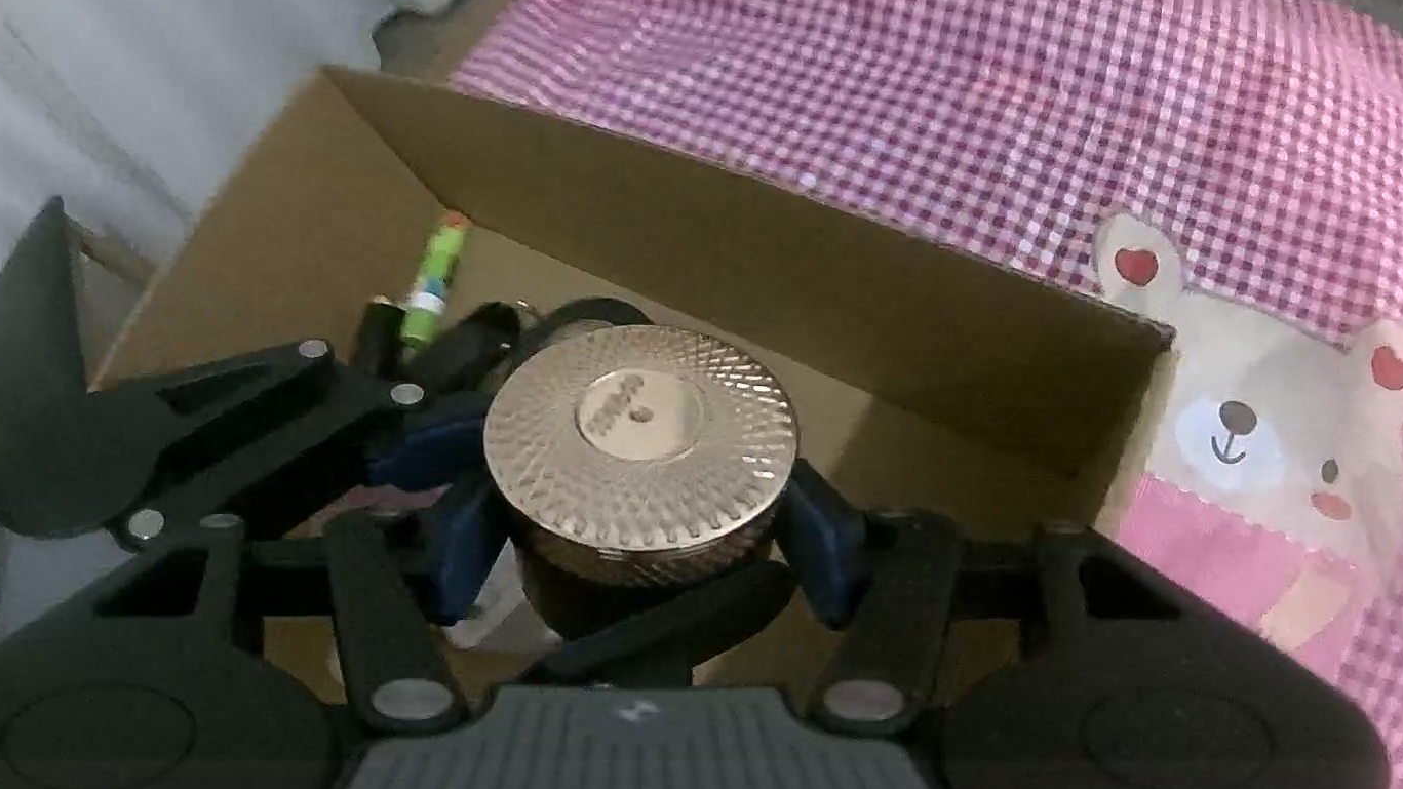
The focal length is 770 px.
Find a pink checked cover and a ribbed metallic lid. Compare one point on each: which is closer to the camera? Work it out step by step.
Pink checked cover: at (995, 87), depth ≈ 30.1 cm
Ribbed metallic lid: at (629, 439), depth ≈ 11.5 cm
Comparison: 11.5 < 30.1
Closer to the camera: ribbed metallic lid
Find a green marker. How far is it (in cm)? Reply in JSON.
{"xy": [424, 305], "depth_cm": 33.9}
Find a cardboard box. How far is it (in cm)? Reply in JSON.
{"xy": [977, 393], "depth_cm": 21.1}
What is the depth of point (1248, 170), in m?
0.235
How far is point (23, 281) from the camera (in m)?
0.692
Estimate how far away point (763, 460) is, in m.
0.112
